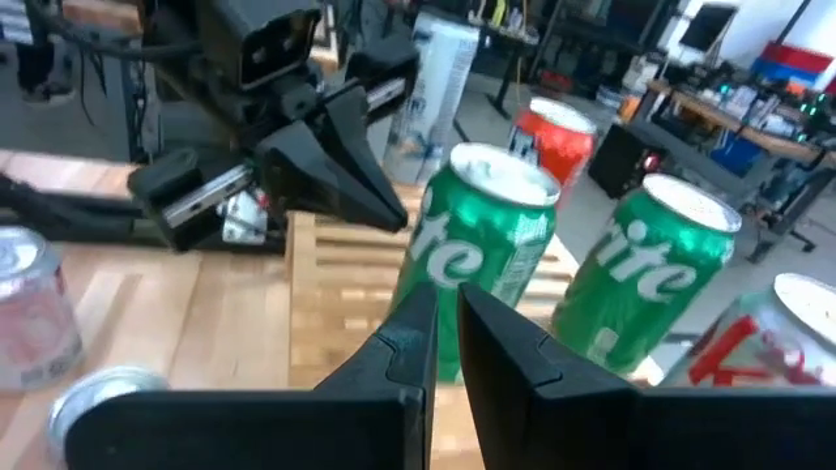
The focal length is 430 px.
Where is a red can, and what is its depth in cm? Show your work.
Position in the image: (553, 132)
Edges: (514, 124), (582, 165)
Span in pixels = sqrt((582 - 514)^2 + (165 - 124)^2) = 79 px
Physical span: about 5.9 cm
Depth = focal length * physical span / span in pixels = 430 * 5.9 / 79 = 32.1 cm
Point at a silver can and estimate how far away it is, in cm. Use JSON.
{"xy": [114, 383], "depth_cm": 24.0}
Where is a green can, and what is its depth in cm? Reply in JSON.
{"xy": [662, 248], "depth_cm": 22.3}
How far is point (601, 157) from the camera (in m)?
3.367
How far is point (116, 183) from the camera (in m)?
0.578
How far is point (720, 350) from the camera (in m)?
0.180
